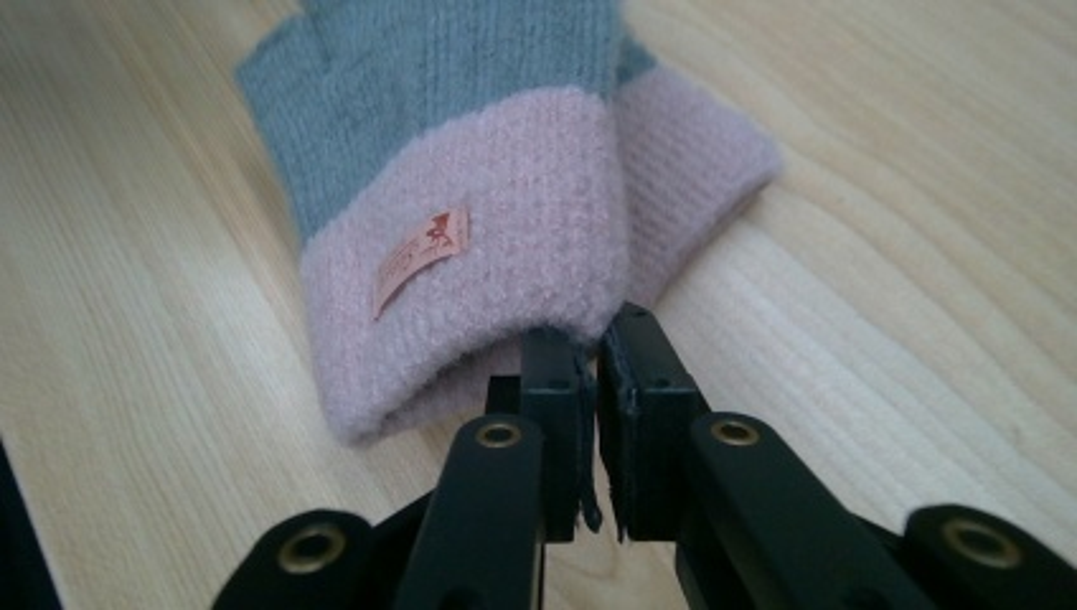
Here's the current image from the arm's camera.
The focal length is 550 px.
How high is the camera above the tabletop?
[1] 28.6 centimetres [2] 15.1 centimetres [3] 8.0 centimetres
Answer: [2]
